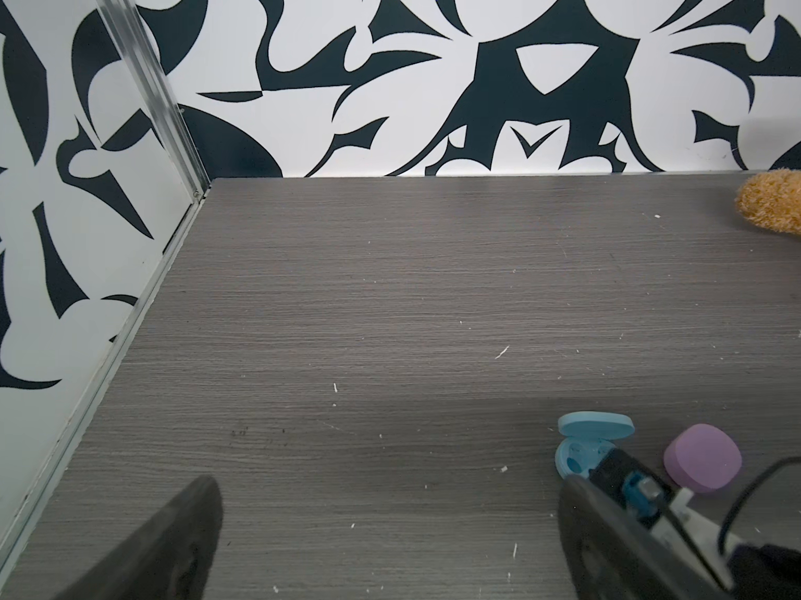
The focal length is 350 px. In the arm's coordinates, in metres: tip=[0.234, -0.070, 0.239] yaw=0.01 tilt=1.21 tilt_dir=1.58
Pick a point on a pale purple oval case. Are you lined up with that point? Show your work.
Pale purple oval case: at (703, 454)
Spot straight below the gripper: (384, 588)
Gap right in the image ≈ 0.270 m
Gap up in the image ≈ 0.081 m
Image right, in the arm's axes = (cos(yaw), sin(yaw)) = (cos(0.01), sin(0.01)) = (1.000, 0.010)
Image up, in the arm's axes = (-sin(yaw), cos(yaw)) = (-0.010, 1.000)
Move = gap right · image right + gap up · image up = 0.270 · (1.000, 0.010) + 0.081 · (-0.010, 1.000) = (0.269, 0.084) m
Goal = tip + move = (0.234, -0.070) + (0.269, 0.084) = (0.503, 0.014) m
Distance to move = √(0.269² + 0.084²) = 0.282 m
Lined up (within 0.02 m)? 0.282 ≥ 0.02, so no
